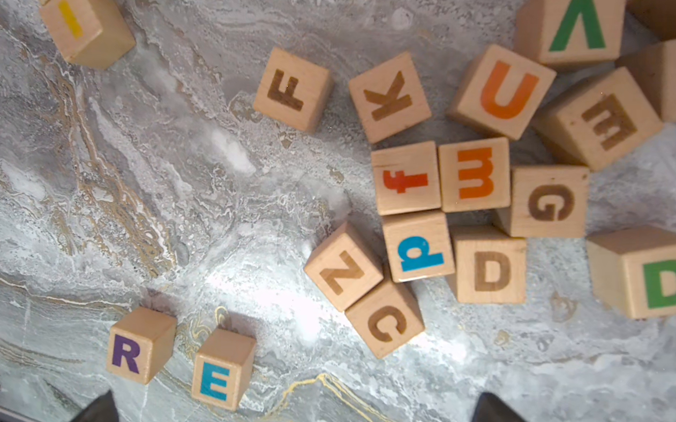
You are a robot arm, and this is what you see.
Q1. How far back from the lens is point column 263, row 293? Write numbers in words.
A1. twenty-two centimetres

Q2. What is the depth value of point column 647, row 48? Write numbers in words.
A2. seventeen centimetres

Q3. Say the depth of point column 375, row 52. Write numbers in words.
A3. twenty centimetres

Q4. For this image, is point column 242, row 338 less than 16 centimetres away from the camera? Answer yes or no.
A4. no

